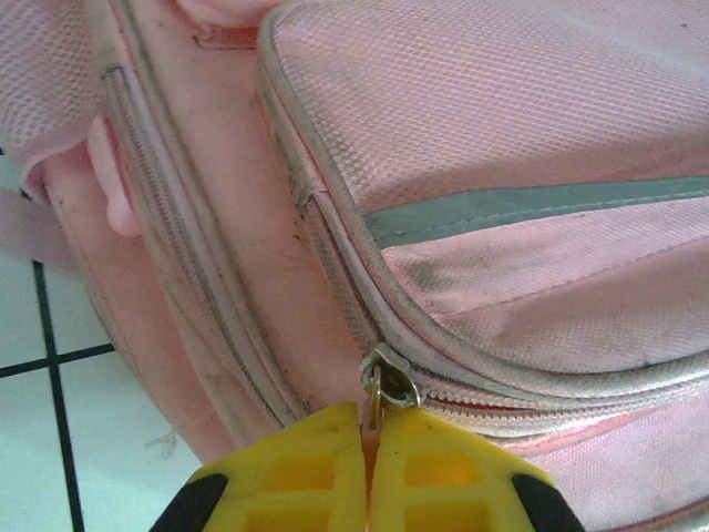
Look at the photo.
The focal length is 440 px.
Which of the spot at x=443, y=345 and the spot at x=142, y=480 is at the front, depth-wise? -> spot at x=443, y=345
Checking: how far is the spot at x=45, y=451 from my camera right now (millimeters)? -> 174
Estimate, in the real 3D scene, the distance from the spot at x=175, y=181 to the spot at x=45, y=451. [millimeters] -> 134
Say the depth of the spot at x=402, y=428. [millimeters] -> 78
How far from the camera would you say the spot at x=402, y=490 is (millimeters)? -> 60
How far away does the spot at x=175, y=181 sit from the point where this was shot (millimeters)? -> 121
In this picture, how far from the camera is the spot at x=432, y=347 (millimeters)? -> 93
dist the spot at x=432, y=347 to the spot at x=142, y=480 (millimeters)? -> 159
